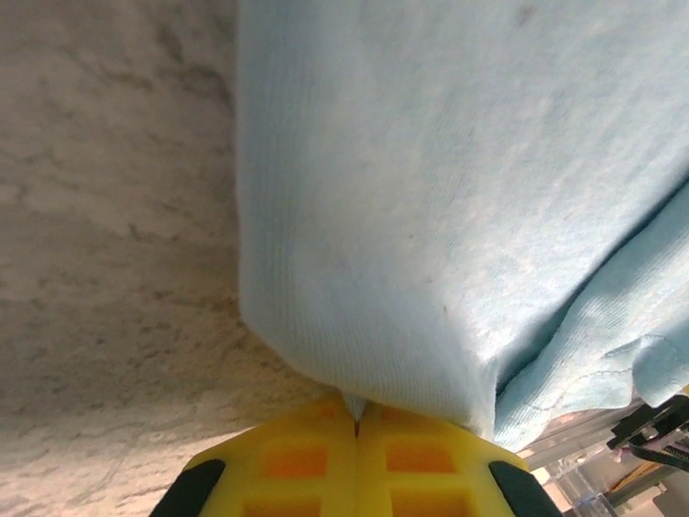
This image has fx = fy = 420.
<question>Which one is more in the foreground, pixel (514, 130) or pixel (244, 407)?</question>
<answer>pixel (514, 130)</answer>
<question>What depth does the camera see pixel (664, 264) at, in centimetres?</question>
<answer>approx. 8.6 centimetres</answer>
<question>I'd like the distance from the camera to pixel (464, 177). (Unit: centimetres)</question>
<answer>approx. 6.0 centimetres</answer>
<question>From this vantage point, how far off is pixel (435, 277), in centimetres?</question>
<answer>approx. 7.3 centimetres</answer>
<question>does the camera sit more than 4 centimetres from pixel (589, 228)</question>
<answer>yes</answer>
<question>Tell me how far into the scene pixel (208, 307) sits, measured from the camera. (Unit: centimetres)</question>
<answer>approx. 6.1 centimetres</answer>
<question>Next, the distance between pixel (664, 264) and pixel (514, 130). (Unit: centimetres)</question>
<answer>approx. 5.4 centimetres</answer>
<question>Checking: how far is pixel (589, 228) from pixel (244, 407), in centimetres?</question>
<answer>approx. 7.5 centimetres</answer>
